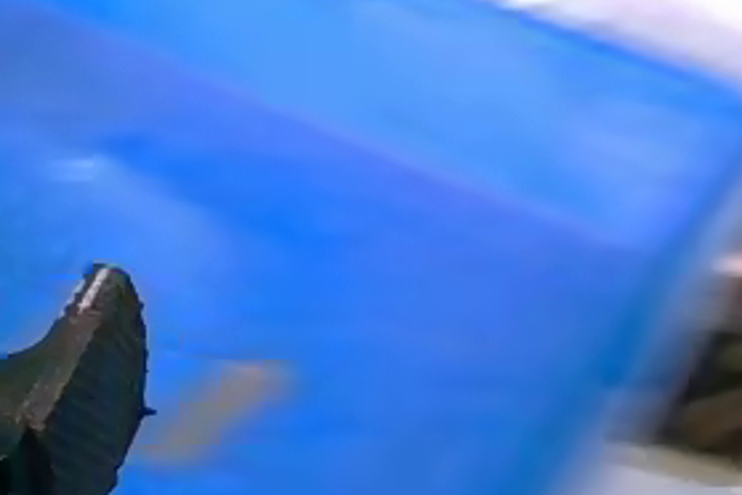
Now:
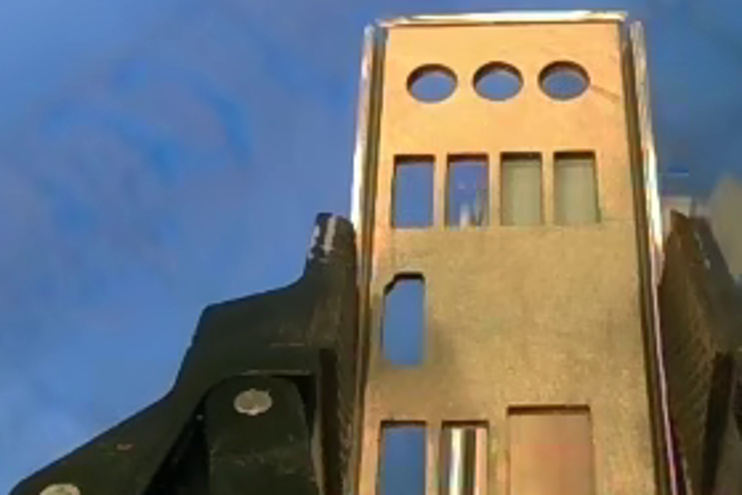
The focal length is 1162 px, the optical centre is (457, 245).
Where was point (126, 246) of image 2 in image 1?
out of view
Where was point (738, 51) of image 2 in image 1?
out of view
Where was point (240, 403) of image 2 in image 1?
on the gripper
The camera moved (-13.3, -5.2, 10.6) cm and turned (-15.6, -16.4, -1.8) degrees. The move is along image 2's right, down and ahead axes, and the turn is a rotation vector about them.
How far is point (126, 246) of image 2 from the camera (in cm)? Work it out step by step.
In image 1: out of view, so can't triangulate
Depth by eye: about 23.7 cm
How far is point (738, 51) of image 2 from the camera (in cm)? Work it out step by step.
In image 1: out of view, so can't triangulate
Depth by eye: about 25.7 cm
